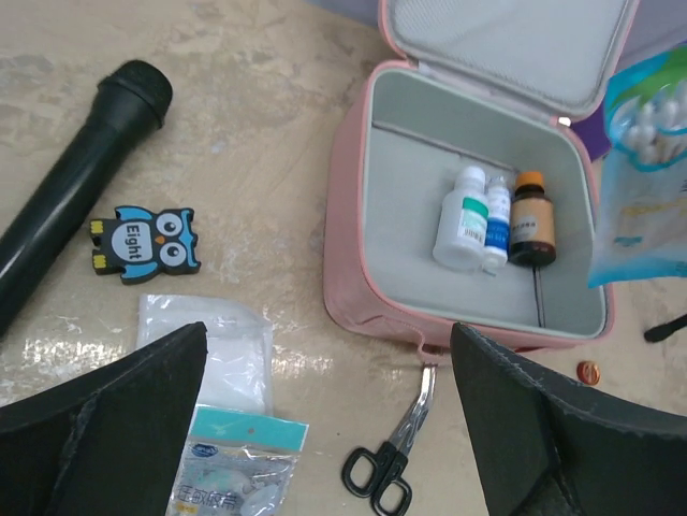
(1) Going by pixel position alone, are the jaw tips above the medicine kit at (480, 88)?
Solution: No.
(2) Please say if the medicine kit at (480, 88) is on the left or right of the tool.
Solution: Right.
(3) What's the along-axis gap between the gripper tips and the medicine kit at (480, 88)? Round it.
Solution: 30cm.
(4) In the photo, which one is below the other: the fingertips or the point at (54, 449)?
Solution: The point at (54, 449).
